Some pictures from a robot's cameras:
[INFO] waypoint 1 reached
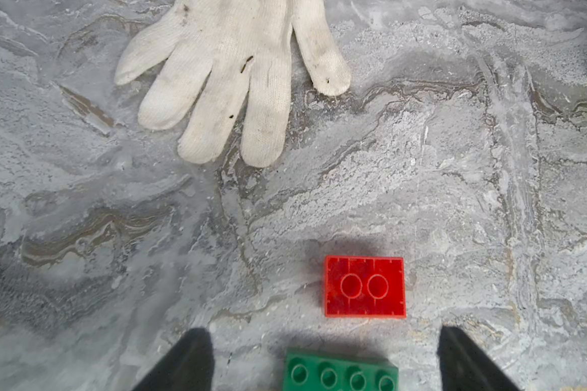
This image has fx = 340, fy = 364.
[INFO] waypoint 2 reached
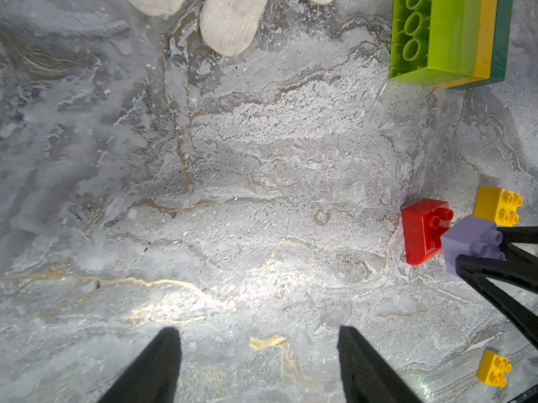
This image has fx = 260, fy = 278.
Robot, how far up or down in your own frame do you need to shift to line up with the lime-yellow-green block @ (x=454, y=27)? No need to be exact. up 10 centimeters
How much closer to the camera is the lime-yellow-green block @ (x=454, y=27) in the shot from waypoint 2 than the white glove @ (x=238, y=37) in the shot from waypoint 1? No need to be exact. 8 centimeters
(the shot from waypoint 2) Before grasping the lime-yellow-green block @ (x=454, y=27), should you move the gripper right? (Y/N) Y
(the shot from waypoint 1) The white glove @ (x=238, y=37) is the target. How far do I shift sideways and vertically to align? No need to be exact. left 7 centimeters, then up 5 centimeters
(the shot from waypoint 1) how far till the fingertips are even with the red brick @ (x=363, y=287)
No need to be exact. 8 centimeters
